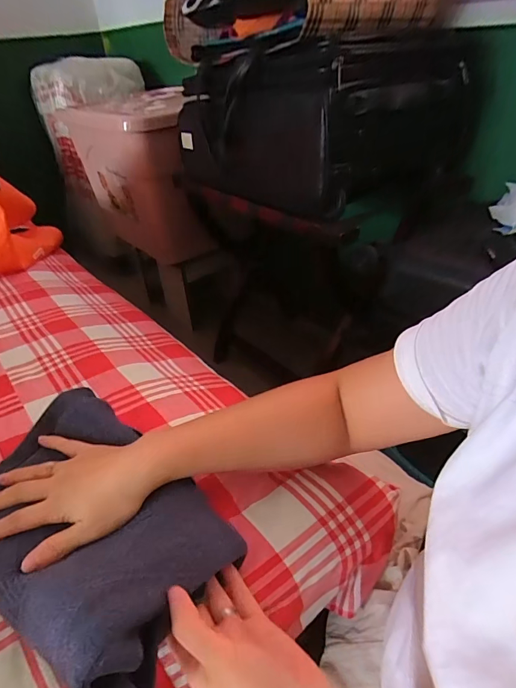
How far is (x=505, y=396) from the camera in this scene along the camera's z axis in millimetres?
255

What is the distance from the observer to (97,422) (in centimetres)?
40.7

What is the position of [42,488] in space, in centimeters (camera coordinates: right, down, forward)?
(-20.0, 13.6, 34.4)

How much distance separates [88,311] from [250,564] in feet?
1.93

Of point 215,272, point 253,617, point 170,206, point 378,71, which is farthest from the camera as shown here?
point 215,272

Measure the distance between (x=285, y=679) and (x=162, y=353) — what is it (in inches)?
20.33

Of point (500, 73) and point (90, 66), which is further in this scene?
point (90, 66)

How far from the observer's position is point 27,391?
1.794ft

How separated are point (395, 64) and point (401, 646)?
0.80 meters

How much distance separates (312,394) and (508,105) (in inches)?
32.07

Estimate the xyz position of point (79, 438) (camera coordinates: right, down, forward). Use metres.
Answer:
(-0.185, 0.101, 0.393)

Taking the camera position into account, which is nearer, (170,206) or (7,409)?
(7,409)

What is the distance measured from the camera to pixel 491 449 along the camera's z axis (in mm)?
256

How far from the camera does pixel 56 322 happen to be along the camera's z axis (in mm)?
707

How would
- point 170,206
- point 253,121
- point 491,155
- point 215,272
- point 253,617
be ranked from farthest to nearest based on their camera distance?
point 215,272 > point 170,206 > point 491,155 > point 253,121 > point 253,617

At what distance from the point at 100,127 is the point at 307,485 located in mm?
1150

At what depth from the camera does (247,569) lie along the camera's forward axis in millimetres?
339

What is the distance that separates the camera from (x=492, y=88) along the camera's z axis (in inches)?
33.25

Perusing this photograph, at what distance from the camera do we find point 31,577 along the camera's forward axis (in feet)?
0.94

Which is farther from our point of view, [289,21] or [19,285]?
[19,285]

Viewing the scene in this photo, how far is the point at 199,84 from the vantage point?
3.056 feet

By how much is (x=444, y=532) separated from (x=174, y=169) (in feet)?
3.73

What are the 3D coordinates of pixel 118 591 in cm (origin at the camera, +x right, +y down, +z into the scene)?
(-9.6, 17.1, 24.7)
